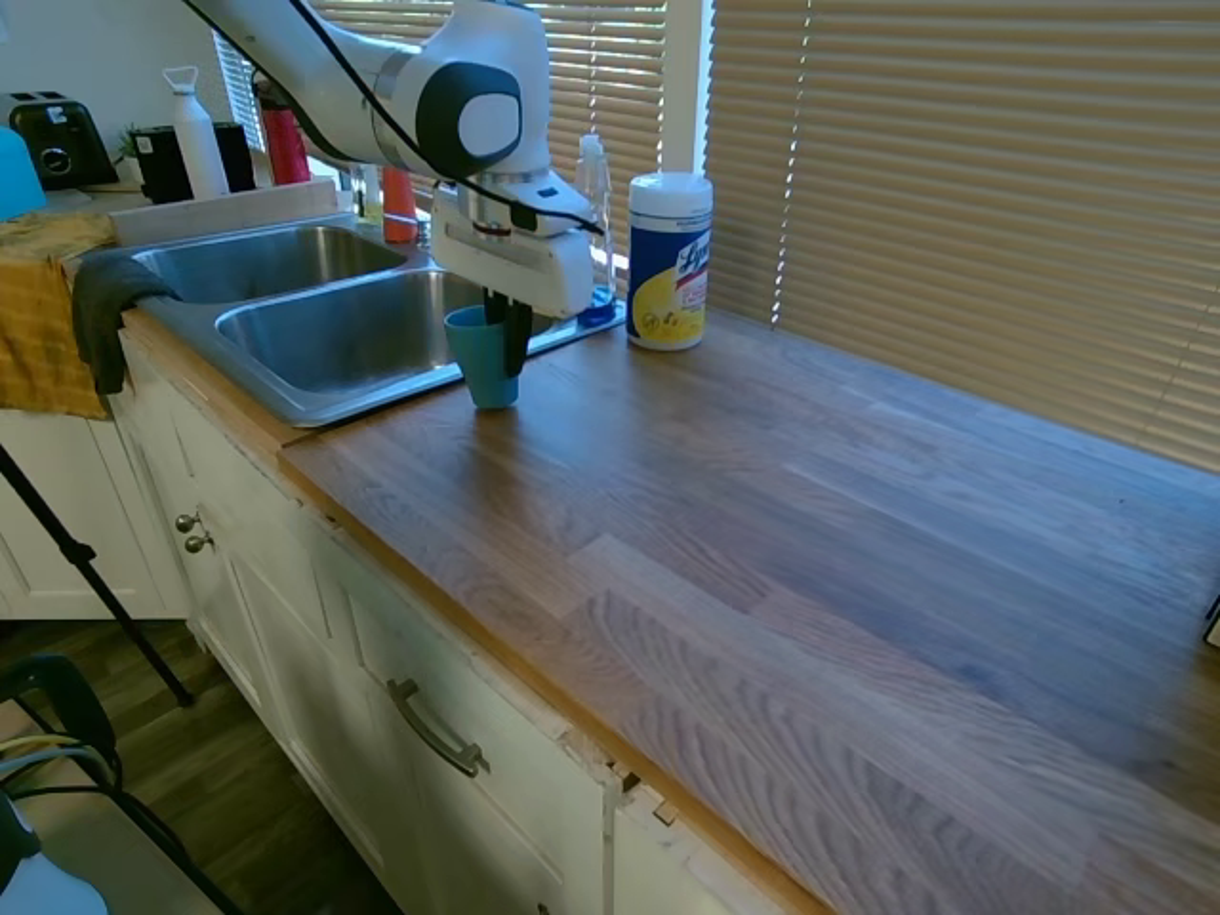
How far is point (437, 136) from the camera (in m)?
0.559
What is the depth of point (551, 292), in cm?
69.7
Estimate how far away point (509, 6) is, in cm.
59.2
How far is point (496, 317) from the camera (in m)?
0.778
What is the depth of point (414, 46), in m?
0.566
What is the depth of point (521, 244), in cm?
69.7
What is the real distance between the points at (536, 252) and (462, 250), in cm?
10.6
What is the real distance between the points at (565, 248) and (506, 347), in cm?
15.6
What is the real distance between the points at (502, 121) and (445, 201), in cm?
17.2
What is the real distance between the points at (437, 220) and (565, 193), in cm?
15.8
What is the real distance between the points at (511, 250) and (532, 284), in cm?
3.9
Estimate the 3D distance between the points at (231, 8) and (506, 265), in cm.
29.2
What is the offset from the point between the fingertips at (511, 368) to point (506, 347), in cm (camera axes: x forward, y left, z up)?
-2.6, 0.3, 1.9
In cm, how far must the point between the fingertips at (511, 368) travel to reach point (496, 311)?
6.9
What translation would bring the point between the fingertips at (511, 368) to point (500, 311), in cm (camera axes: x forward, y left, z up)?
-4.5, 0.6, 5.3
